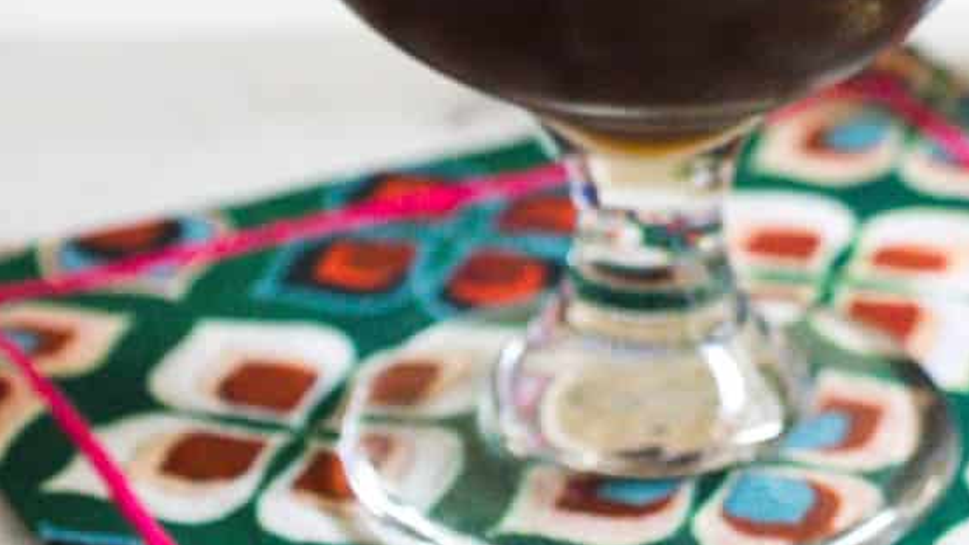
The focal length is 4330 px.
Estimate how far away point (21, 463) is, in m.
0.505
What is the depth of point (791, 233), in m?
0.572
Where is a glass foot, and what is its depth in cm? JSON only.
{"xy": [659, 509], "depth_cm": 50.0}
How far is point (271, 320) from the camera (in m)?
0.543
